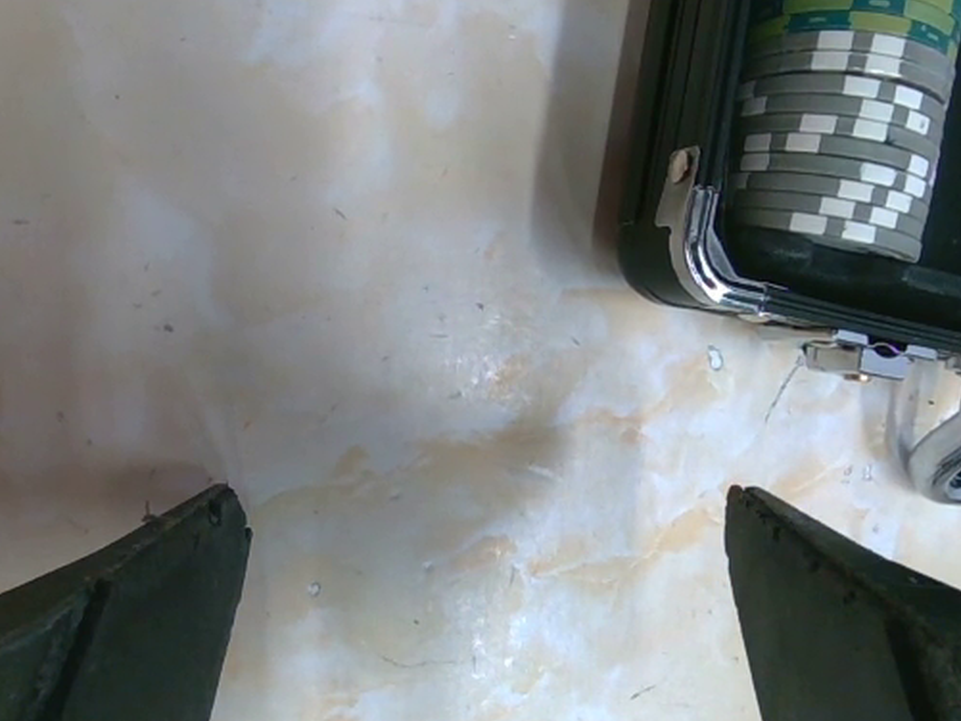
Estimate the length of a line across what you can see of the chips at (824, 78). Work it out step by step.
Physical size ~ 3.6 cm
Opposite edges: (741, 63), (946, 102)
Size in the image = sqrt((946 - 741)**2 + (102 - 63)**2) = 209 px
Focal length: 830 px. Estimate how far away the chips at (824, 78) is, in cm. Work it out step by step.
Depth = focal length * physical size / size in the image = 830 * 3.6 / 209 = 14.3 cm
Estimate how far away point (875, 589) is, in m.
0.10
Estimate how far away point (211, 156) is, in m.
0.15
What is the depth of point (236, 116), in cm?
14.7
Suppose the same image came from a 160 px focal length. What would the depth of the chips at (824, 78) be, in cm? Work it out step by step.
Depth = focal length * physical size / size in the image = 160 * 3.6 / 209 = 2.8 cm
